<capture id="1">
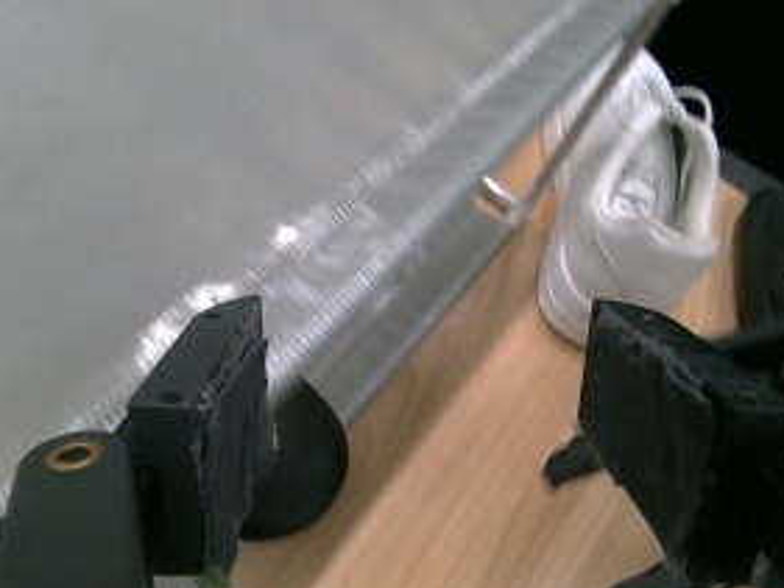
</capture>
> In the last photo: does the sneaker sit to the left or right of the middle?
right
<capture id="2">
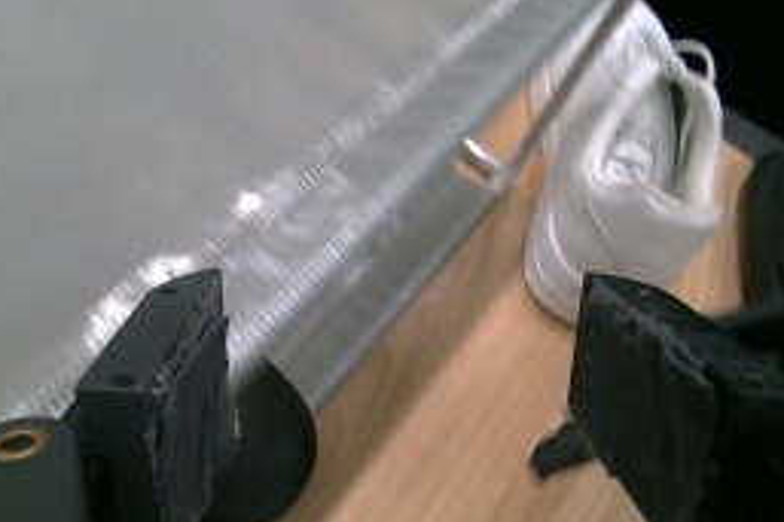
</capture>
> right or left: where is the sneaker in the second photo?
right
